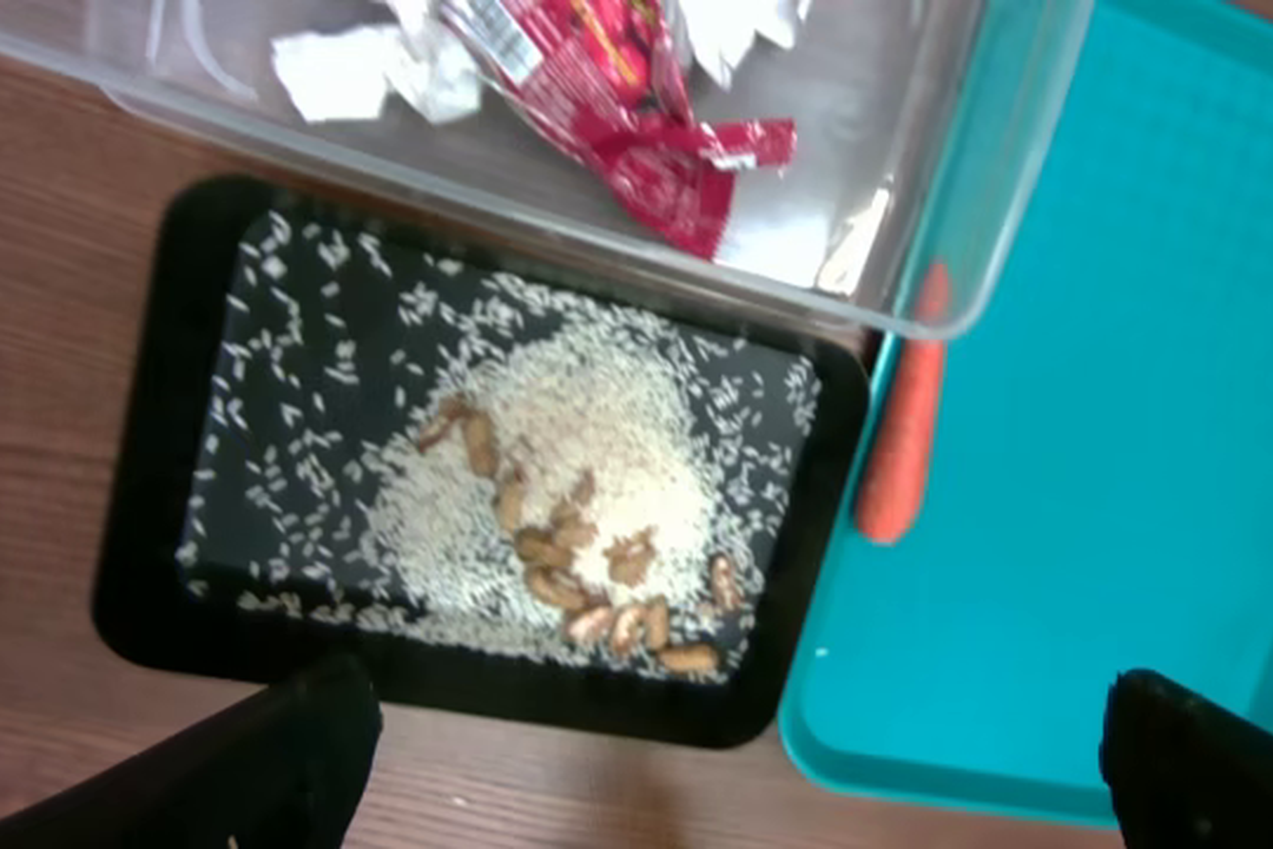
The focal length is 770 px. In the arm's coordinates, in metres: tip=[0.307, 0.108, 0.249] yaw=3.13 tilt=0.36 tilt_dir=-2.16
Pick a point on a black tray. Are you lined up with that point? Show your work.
Black tray: at (182, 635)
Where the gripper would land: (627, 416)
Offset right in the image: about -0.185 m
Offset up in the image: about -0.088 m
Image right, in the arm's axes = (cos(yaw), sin(yaw)) = (cos(3.13), sin(3.13)) = (-1.000, 0.012)
Image up, in the arm's axes = (-sin(yaw), cos(yaw)) = (-0.012, -1.000)
Move = offset right * image right + offset up * image up = -0.185 * (-1.000, 0.012) + (-0.088) * (-0.012, -1.000) = (0.186, 0.086) m
New position = tip + move = (0.307, 0.108) + (0.186, 0.086) = (0.493, 0.194) m
Length of the move = sqrt(0.186^2 + 0.086^2) = 0.205 m
Lined up (within 0.02 m)? 0.205 >= 0.02, so no
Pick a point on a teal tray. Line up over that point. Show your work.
Teal tray: at (1194, 357)
Where the gripper would land: (627, 416)
Offset right in the image: about 0.290 m
Offset up in the image: about 0.023 m
Image right, in the arm's axes = (cos(yaw), sin(yaw)) = (cos(3.13), sin(3.13)) = (-1.000, 0.012)
Image up, in the arm's axes = (-sin(yaw), cos(yaw)) = (-0.012, -1.000)
Move = offset right * image right + offset up * image up = 0.290 * (-1.000, 0.012) + 0.023 * (-0.012, -1.000) = (-0.290, -0.020) m
New position = tip + move = (0.307, 0.108) + (-0.290, -0.020) = (0.017, 0.088) m
Length of the move = sqrt((-0.290)^2 + (-0.020)^2) = 0.291 m
Lined up before moving (within 0.02 m)? 0.291 >= 0.02, so no
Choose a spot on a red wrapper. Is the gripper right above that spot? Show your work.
Red wrapper: at (576, 55)
Where the gripper would land: (627, 416)
Offset right in the image: about -0.019 m
Offset up in the image: about 0.138 m
Image right, in the arm's axes = (cos(yaw), sin(yaw)) = (cos(3.13), sin(3.13)) = (-1.000, 0.012)
Image up, in the arm's axes = (-sin(yaw), cos(yaw)) = (-0.012, -1.000)
Move = offset right * image right + offset up * image up = -0.019 * (-1.000, 0.012) + 0.138 * (-0.012, -1.000) = (0.017, -0.138) m
New position = tip + move = (0.307, 0.108) + (0.017, -0.138) = (0.324, -0.030) m
Length of the move = sqrt(0.017^2 + (-0.138)^2) = 0.139 m
Lined up (within 0.02 m)? 0.139 >= 0.02, so no
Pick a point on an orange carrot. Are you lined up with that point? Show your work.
Orange carrot: at (889, 498)
Where the gripper would land: (627, 416)
Offset right in the image: about 0.115 m
Offset up in the image: about -0.038 m
Image right, in the arm's axes = (cos(yaw), sin(yaw)) = (cos(3.13), sin(3.13)) = (-1.000, 0.012)
Image up, in the arm's axes = (-sin(yaw), cos(yaw)) = (-0.012, -1.000)
Move = offset right * image right + offset up * image up = 0.115 * (-1.000, 0.012) + (-0.038) * (-0.012, -1.000) = (-0.115, 0.039) m
New position = tip + move = (0.307, 0.108) + (-0.115, 0.039) = (0.192, 0.147) m
Length of the move = sqrt((-0.115)^2 + 0.039^2) = 0.121 m
Lined up (within 0.02 m)? 0.121 >= 0.02, so no
